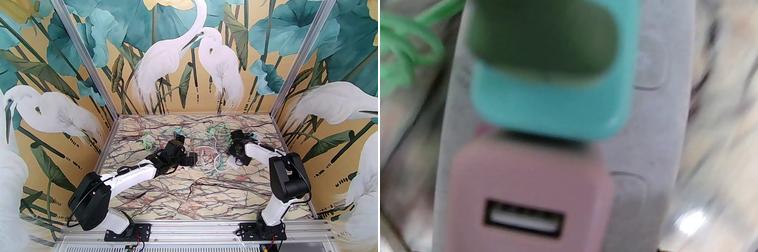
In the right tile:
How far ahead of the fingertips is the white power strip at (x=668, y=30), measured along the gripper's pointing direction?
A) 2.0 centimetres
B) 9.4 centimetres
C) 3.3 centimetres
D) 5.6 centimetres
A) 2.0 centimetres
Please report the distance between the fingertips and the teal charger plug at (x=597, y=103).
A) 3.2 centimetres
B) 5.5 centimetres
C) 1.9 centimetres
B) 5.5 centimetres
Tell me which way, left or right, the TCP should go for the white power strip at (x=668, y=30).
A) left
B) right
B) right
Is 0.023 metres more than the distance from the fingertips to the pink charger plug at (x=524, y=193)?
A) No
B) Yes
A) No
